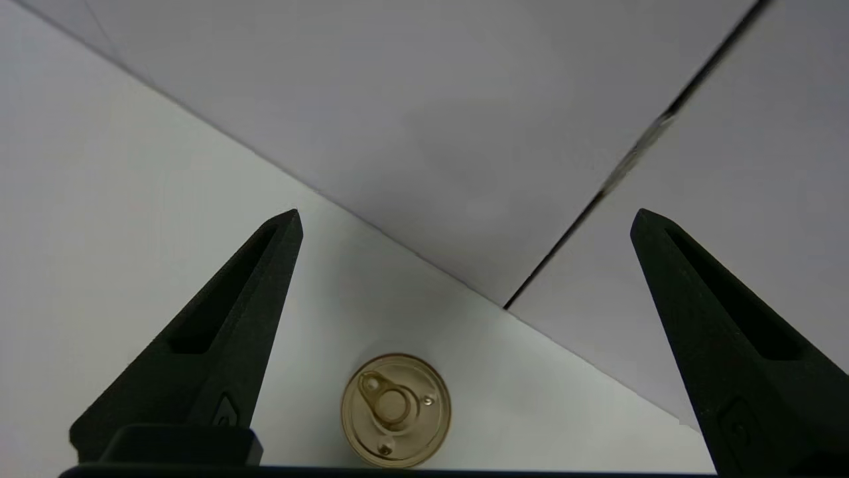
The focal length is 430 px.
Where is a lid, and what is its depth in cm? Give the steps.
Location: (396, 402)
Edges: (341, 410), (450, 410)
Apparent span = 450 - 341 = 109 px
True span ≈ 6.5 cm
Distance = focal length × true span / apparent span = 430 × 6.5 / 109 = 25.6 cm
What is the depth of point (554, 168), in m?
0.206
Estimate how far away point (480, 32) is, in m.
0.174
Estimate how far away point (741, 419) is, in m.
0.072
